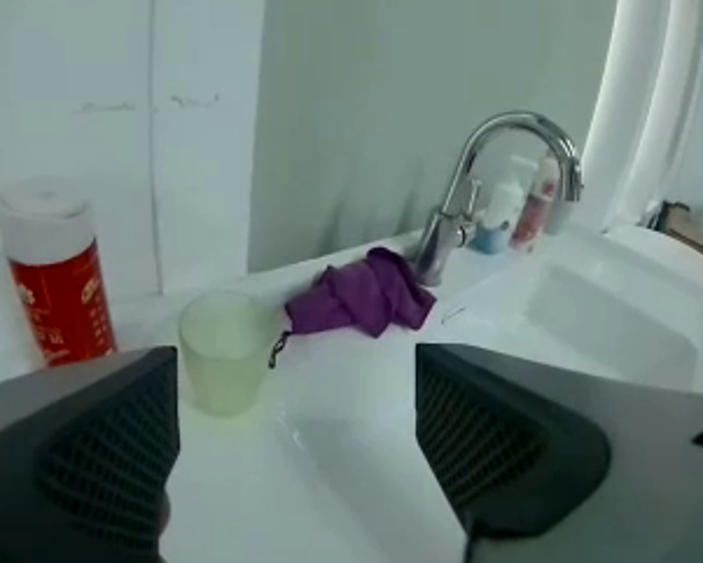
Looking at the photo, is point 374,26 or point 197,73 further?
point 374,26

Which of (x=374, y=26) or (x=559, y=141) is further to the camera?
(x=374, y=26)

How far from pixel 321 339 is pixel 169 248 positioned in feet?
0.61

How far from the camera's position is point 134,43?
0.19m

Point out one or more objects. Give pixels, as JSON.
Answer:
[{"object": "cup", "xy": [225, 351]}]

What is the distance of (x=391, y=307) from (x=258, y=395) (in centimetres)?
17.5

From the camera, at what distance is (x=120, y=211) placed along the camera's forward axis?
274 millimetres

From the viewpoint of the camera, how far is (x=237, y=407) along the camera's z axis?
31.3 centimetres

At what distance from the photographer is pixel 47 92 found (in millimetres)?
181

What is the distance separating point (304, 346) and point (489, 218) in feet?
1.25

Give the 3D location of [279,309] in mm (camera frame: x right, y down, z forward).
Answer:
(-79, 32, 391)

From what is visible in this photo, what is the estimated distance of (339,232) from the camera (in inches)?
26.45

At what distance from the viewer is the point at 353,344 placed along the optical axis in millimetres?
403

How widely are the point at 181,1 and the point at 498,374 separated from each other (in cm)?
30.3

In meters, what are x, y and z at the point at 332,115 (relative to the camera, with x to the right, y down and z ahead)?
(-0.026, -0.258, 0.509)

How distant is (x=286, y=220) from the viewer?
58.4 centimetres

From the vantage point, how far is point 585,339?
1.953 feet

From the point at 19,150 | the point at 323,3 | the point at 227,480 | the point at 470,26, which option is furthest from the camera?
the point at 470,26
